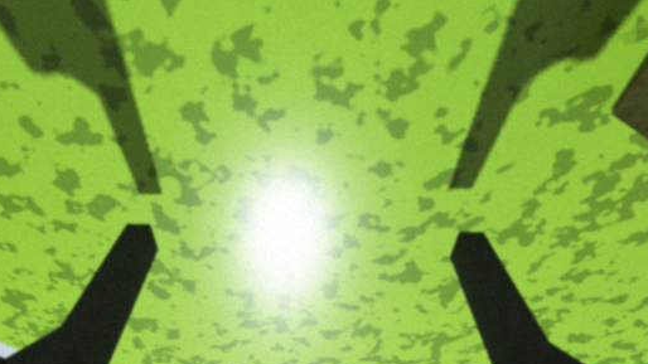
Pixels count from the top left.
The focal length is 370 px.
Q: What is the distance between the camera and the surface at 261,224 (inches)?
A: Roughly 5.0 inches from the viewpoint.
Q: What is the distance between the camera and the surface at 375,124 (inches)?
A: Roughly 4.2 inches from the viewpoint.
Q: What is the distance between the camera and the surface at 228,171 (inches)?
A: Roughly 4.4 inches from the viewpoint.
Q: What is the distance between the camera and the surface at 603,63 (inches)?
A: Roughly 3.9 inches from the viewpoint.
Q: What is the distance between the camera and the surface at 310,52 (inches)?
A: Roughly 3.6 inches from the viewpoint.
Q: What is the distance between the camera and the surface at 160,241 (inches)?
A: Roughly 5.1 inches from the viewpoint.
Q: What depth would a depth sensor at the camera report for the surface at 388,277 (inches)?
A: Depth: 5.8 inches.
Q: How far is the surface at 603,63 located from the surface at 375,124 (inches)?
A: The distance is about 2.3 inches.
